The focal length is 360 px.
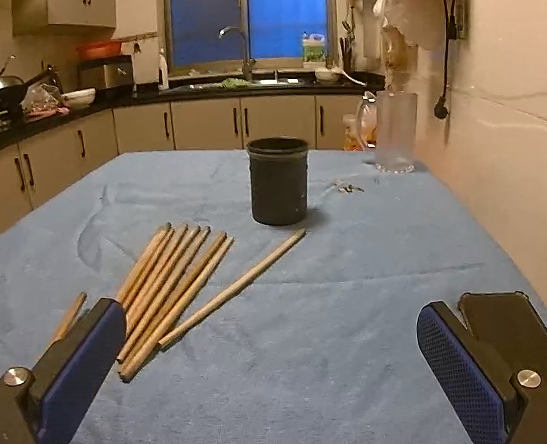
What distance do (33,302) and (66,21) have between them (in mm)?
1889

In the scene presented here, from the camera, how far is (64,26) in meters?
1.536

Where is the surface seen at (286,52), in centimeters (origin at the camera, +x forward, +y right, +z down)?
(210.0, 8.8, -108.6)

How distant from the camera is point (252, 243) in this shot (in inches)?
16.30

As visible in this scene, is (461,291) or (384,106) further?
(384,106)

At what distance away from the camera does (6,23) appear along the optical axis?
1288 millimetres

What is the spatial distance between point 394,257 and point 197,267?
0.211 metres

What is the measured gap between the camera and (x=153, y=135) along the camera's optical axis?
1.756 m

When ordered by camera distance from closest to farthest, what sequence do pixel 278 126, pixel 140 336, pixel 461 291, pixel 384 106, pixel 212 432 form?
1. pixel 212 432
2. pixel 140 336
3. pixel 461 291
4. pixel 384 106
5. pixel 278 126

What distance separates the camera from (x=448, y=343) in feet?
0.278

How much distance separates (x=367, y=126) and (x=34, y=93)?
5.255 ft

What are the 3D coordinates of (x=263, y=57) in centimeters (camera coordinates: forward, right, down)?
(212.8, -6.6, -106.1)

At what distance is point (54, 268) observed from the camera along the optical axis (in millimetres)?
354

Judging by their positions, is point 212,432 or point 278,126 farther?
point 278,126

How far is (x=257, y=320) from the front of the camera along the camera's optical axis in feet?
0.957

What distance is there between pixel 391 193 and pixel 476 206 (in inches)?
10.80

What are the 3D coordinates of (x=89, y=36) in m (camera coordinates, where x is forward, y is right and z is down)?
(1.977, -1.277, -1.265)

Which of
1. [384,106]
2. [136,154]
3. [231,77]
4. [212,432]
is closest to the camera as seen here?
[212,432]

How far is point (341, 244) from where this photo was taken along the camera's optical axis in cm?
40.7

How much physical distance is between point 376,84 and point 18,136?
61.91 inches

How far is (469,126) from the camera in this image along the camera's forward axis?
0.679m

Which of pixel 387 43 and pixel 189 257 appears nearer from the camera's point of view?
pixel 189 257

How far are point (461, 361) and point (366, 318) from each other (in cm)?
21.8
